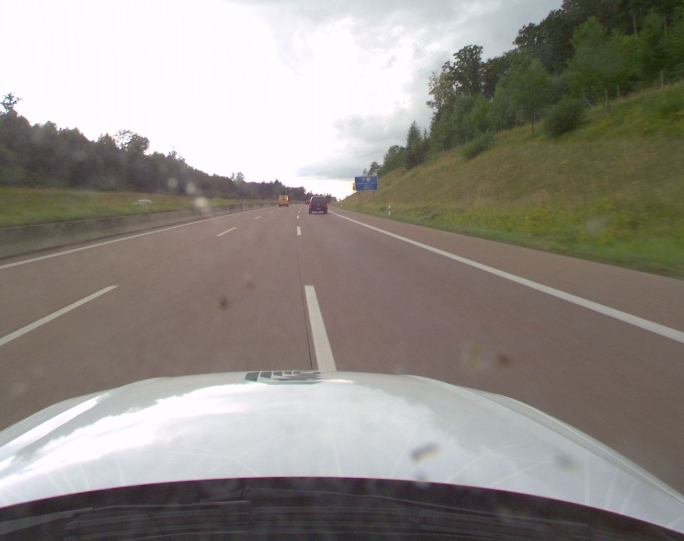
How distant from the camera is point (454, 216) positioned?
98.8ft

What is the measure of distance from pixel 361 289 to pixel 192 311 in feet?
9.52

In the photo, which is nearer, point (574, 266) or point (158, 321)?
point (158, 321)

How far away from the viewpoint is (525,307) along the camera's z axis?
6882 millimetres

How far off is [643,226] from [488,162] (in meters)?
31.9

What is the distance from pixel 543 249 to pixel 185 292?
1050 cm

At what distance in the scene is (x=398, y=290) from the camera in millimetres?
7912

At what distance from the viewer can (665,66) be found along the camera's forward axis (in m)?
41.8

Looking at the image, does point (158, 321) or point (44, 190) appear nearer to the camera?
point (158, 321)

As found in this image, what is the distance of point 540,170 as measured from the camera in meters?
32.7

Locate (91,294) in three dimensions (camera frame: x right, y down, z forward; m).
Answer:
(-4.06, 0.41, 7.12)

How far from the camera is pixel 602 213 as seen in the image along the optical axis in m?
19.2

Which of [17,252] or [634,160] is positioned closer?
[17,252]

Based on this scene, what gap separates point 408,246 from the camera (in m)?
14.9

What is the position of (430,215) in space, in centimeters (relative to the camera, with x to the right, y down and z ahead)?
(589, -391, 3336)

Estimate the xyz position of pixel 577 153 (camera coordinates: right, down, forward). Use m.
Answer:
(14.97, -7.68, 31.88)

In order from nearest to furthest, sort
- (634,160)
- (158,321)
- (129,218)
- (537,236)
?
(158,321) < (537,236) < (129,218) < (634,160)

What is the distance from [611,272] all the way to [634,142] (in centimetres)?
2074

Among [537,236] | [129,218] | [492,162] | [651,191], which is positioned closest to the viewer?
[537,236]

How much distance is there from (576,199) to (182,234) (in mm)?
18374

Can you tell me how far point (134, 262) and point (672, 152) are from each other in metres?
23.1

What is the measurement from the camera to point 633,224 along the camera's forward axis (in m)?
16.7

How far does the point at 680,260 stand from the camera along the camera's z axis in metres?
10.6
